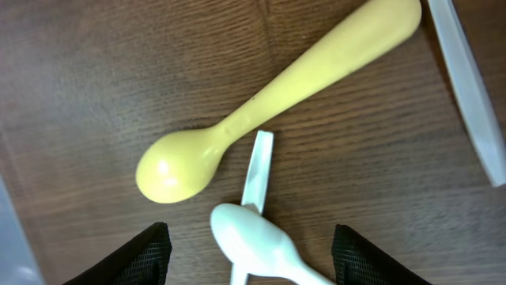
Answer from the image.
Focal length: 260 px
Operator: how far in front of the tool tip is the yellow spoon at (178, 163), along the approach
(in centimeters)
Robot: 3.8
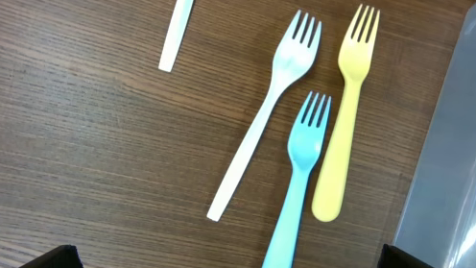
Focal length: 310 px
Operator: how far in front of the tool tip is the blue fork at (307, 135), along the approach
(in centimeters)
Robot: 13.9
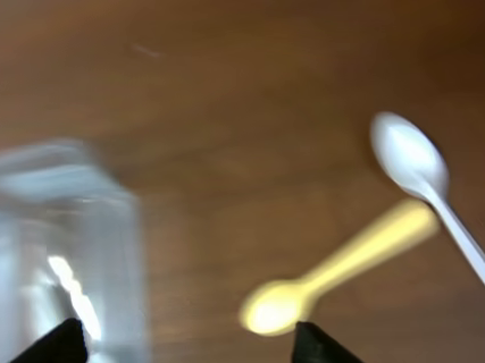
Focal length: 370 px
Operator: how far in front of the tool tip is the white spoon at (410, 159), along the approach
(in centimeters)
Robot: 18.8
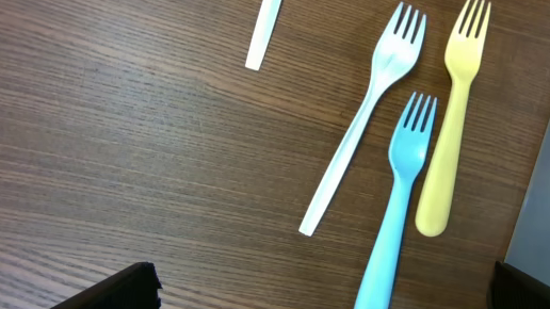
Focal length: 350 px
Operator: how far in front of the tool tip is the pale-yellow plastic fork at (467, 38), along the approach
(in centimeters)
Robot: 17.4
